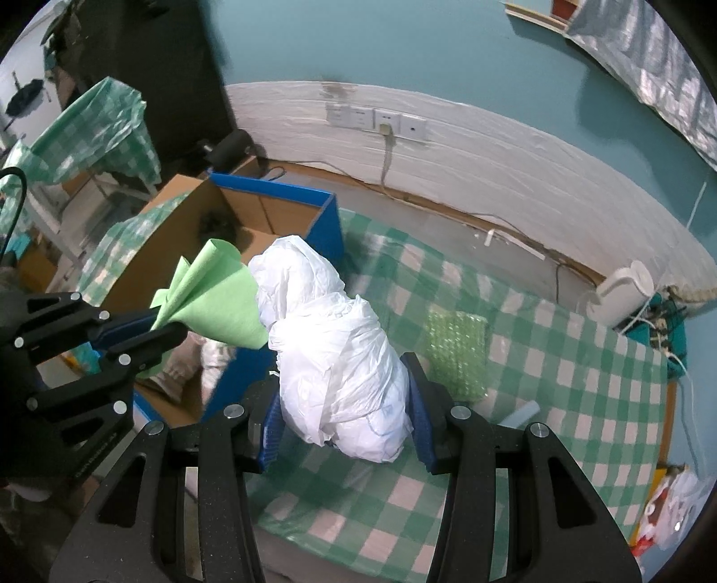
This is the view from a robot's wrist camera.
Question: Tell me whether the point at column 416, row 100 is closer to the camera than the point at column 311, row 464. Return a boolean.
Answer: False

Question: In this image, which is closer: the point at column 441, row 344 or the point at column 477, row 160?
Answer: The point at column 441, row 344 is closer to the camera.

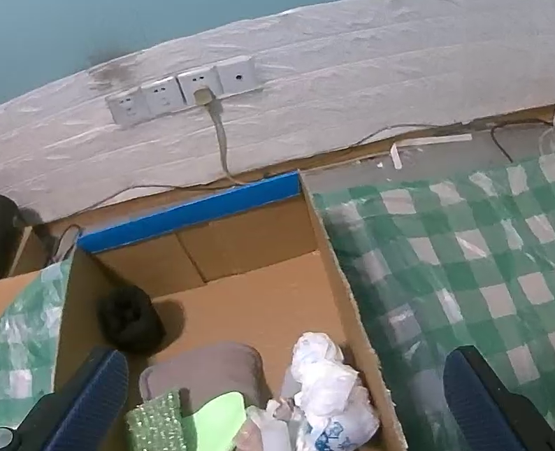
Question: Tell me whether the point at column 294, row 177 is closer to the camera than the point at column 186, row 19. Return a boolean.
Answer: True

Question: In this image, which is closer: the point at column 145, row 31 or the point at column 460, row 221?
Answer: The point at column 460, row 221 is closer to the camera.

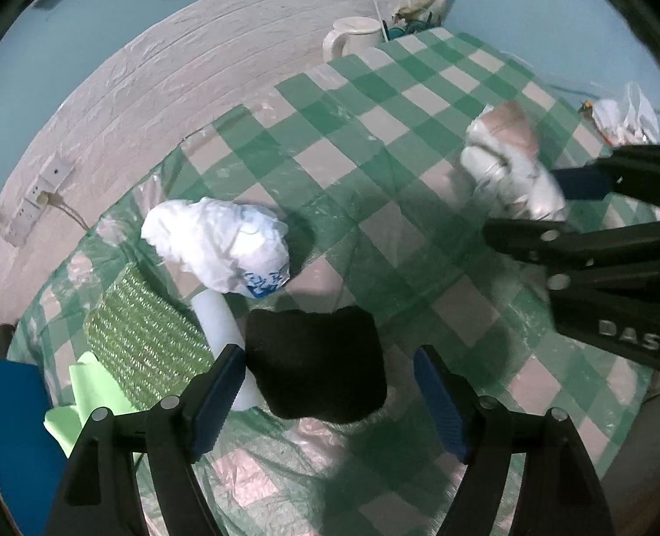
Question: Tell me whether the point at column 272, row 110 is closer to the camera than the point at column 269, row 499. Return a boolean.
Answer: False

Question: In this image, which is closer: the point at column 357, row 412 or the point at column 174, row 403?
Answer: The point at column 174, row 403 is closer to the camera.

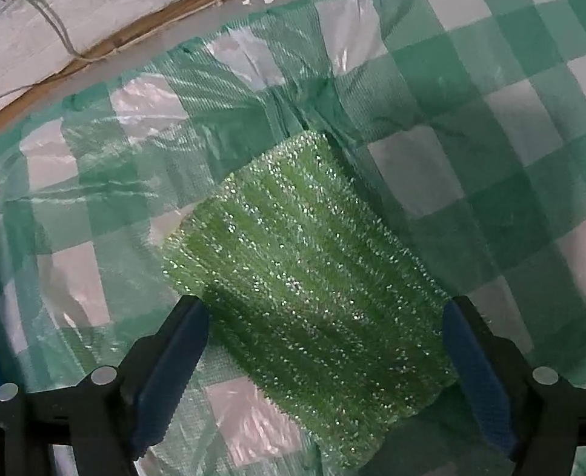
Question: Tell me whether the point at column 558, row 382 is closer to the camera than the point at column 69, row 337. Return a boolean.
Answer: True

